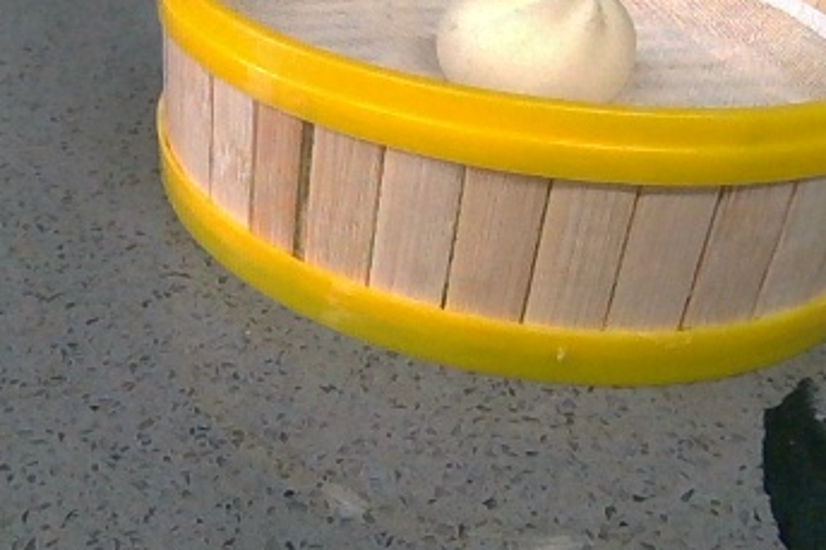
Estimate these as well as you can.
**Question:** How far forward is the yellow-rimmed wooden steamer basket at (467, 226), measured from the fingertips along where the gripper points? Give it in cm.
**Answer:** 9.8 centimetres

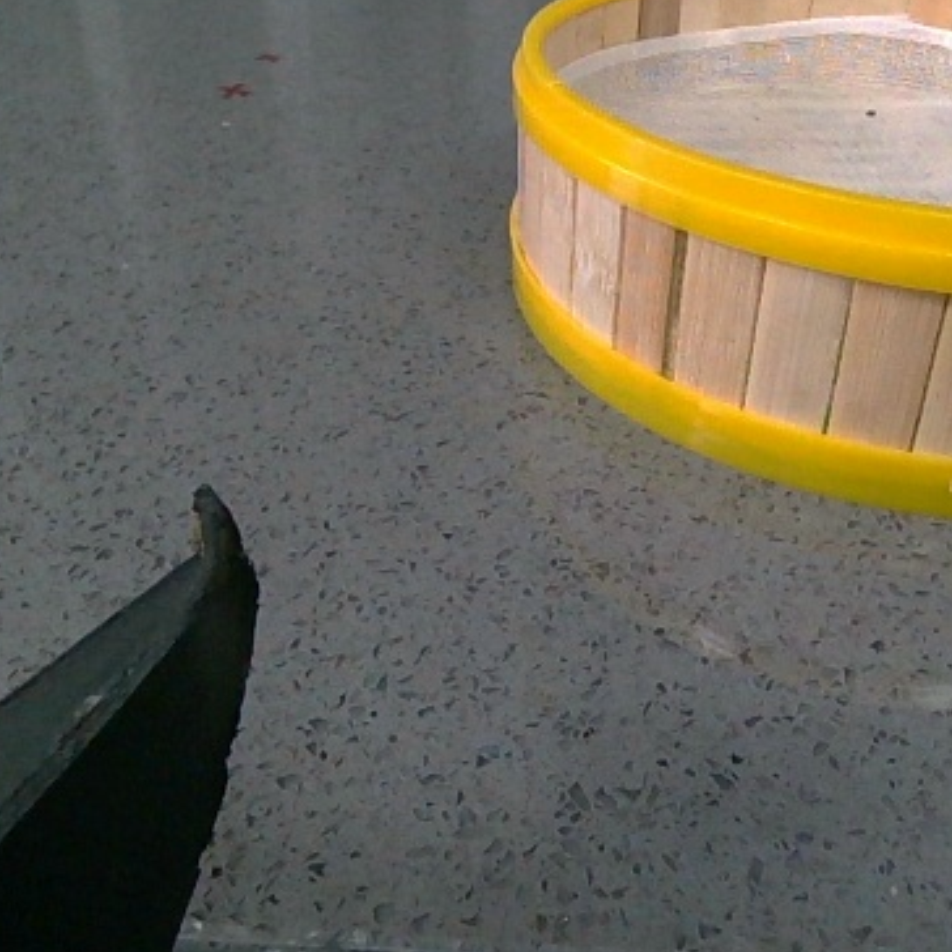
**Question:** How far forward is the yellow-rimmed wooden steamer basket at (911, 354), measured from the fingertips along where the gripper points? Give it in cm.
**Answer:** 9.6 centimetres

